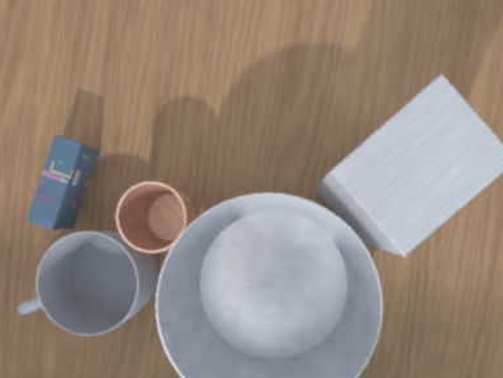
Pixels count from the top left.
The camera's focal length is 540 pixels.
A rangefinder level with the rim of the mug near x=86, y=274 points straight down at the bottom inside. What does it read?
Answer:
7.0 cm
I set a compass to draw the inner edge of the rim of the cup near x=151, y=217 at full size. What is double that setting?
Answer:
5.4 cm
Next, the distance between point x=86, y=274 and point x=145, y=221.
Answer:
8.1 cm
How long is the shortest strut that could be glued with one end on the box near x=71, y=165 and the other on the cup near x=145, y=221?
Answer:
5.9 cm
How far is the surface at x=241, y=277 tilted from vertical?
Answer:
90 deg
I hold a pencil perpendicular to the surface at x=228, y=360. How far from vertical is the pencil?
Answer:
82 deg
